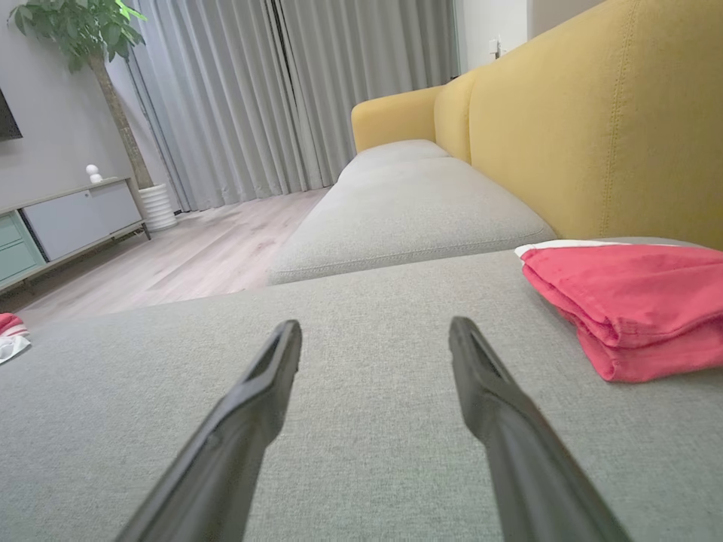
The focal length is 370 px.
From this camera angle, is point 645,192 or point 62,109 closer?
point 645,192

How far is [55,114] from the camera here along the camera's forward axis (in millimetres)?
2709

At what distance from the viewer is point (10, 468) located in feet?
0.845

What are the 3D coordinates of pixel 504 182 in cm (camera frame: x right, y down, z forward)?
(40.5, -24.9, 105.7)

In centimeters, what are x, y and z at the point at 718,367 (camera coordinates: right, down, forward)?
(23.2, 6.2, 22.4)

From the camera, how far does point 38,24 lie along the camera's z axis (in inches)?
100.91

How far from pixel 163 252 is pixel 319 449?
2.629 m

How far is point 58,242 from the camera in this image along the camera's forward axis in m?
2.197

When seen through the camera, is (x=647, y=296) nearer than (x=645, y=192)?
Yes

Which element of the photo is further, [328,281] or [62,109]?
[62,109]

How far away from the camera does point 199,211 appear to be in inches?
157.65

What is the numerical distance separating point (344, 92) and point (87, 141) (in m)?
2.160

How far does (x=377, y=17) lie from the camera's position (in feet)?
10.897

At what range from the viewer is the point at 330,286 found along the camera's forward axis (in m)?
0.461

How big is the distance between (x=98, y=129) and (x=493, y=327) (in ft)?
12.350

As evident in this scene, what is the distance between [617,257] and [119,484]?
40.1 centimetres

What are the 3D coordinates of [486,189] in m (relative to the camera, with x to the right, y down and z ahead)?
(0.300, -0.196, 0.903)

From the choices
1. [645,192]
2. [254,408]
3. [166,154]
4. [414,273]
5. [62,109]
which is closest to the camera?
[254,408]

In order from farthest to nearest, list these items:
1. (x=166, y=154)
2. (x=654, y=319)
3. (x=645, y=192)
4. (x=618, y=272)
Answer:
(x=166, y=154) → (x=645, y=192) → (x=618, y=272) → (x=654, y=319)

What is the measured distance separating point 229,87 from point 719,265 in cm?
404.9

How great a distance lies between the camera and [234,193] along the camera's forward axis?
3.968 metres

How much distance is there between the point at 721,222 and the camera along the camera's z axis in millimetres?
534

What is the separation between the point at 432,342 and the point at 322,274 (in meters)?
0.406
